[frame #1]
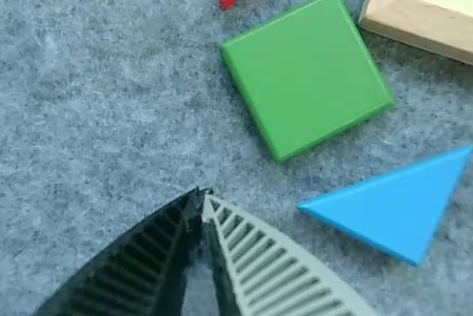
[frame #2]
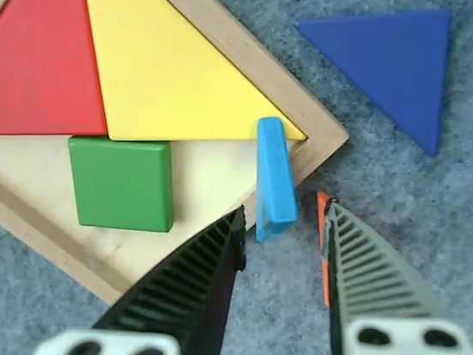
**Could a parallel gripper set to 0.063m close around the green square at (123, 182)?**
yes

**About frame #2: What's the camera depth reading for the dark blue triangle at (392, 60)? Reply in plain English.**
The depth is 0.120m.

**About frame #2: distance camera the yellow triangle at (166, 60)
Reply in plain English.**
Roughly 0.126m.

